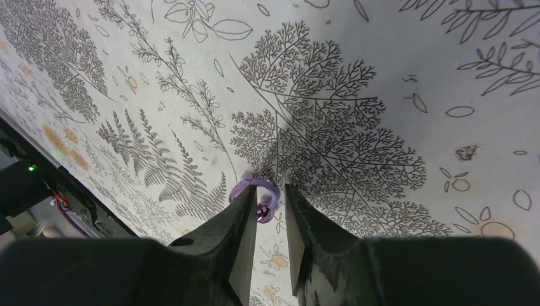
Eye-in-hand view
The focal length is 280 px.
[request] Looking at this photo, what's the depth of the surface at (x=184, y=148)?
(a) 7 in
(b) 5 in
[reply] a
[request] Looking at this photo, what's the depth of the surface at (x=130, y=194)?
(a) 11 in
(b) 6 in
(c) 4 in
[reply] a
[request] Looking at this photo, what's the depth of the surface at (x=523, y=76)?
(a) 3 in
(b) 1 in
[reply] a
[request] Looking at this photo, what's the depth of the surface at (x=79, y=24)?
(a) 7 in
(b) 5 in
(c) 3 in
(d) 2 in
[reply] a
[request] Looking at this photo, what's the depth of the surface at (x=227, y=248)?
(a) 3 in
(b) 2 in
[reply] a
[request] Looking at this photo, what's the depth of the surface at (x=71, y=37)?
(a) 1 in
(b) 2 in
(c) 4 in
(d) 7 in
[reply] d
